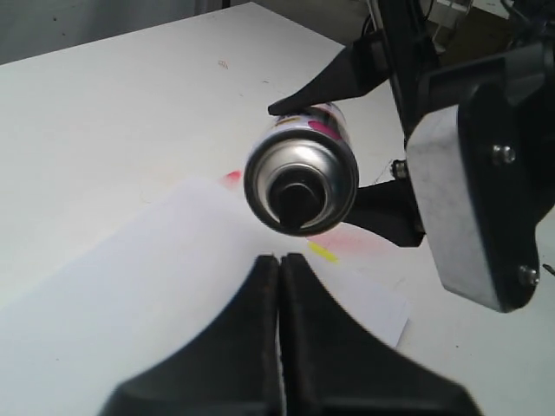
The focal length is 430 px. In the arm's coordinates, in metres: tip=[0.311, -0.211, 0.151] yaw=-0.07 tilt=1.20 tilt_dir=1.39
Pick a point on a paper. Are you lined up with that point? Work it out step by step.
Paper: at (132, 301)
Where the gripper would land, going straight down: below the picture
Error right in the picture: about -0.054 m
Error up in the picture: about 0.103 m
Picture right, in the arm's axes = (cos(yaw), sin(yaw)) = (cos(-0.07), sin(-0.07)) = (0.998, -0.070)
Picture up, in the arm's axes = (-sin(yaw), cos(yaw)) = (0.070, 0.998)
Move = error right * picture right + error up * picture up = -0.054 * (0.998, -0.070) + 0.103 * (0.070, 0.998) = (-0.047, 0.107) m
Goal = tip + move = (0.311, -0.211) + (-0.047, 0.107) = (0.264, -0.104) m
Distance to move = sqrt((-0.047)^2 + 0.107^2) = 0.117 m
Lined up (within 0.02 m)? 0.117 >= 0.02, so no
